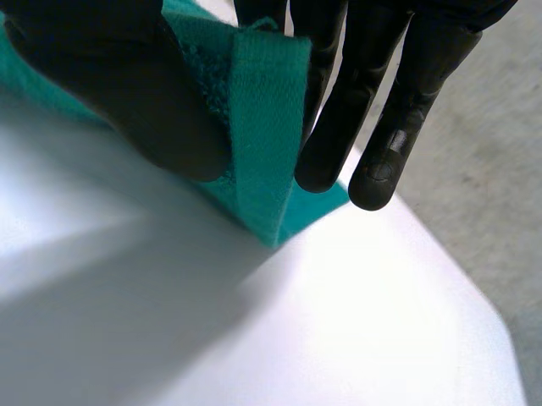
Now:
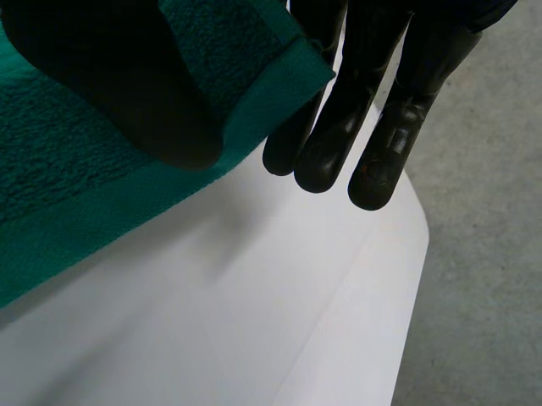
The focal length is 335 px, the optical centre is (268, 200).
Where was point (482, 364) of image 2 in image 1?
out of view
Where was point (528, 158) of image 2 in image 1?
out of view
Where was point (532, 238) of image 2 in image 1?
out of view
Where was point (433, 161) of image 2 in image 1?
[473, 262]
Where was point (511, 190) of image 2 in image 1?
out of view
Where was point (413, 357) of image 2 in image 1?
out of view
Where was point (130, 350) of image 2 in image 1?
out of view
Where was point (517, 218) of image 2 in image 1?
out of view
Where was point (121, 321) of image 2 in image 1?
out of view
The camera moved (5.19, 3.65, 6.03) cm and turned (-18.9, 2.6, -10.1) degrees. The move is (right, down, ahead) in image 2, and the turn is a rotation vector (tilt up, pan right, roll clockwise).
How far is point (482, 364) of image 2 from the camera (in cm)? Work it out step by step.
Match in image 1: out of view, so can't triangulate
Depth by eye: about 65.9 cm
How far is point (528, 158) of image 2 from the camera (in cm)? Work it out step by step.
Match in image 1: out of view, so can't triangulate
Depth by eye: about 48.6 cm
